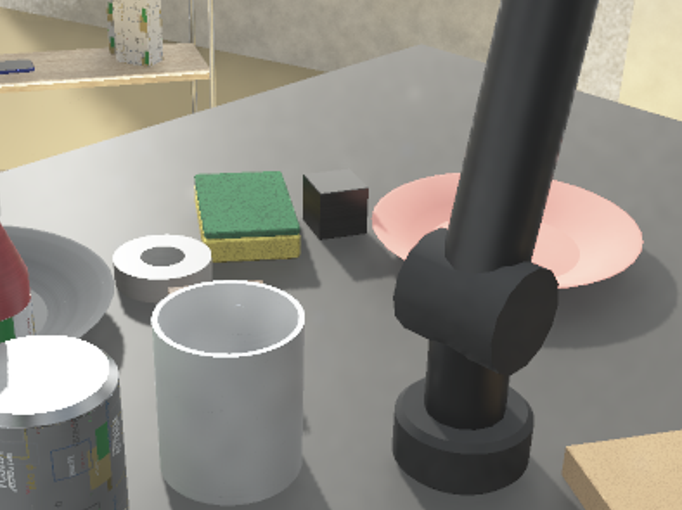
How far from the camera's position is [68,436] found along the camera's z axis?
50.4cm

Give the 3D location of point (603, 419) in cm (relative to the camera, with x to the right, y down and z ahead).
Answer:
(15.9, 10.0, 69.8)

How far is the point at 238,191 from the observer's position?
0.917 metres

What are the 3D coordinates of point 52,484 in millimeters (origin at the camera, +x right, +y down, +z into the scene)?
(-129, 103, 512)

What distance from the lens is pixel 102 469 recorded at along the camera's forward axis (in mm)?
527

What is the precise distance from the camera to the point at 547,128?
0.565 meters

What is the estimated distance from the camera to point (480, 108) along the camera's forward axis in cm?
57.6

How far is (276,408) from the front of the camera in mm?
598

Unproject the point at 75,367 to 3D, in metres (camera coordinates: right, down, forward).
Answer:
(-0.122, 0.052, 0.531)

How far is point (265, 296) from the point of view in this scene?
639mm

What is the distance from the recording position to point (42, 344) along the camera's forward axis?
547 mm

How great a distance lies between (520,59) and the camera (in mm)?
556
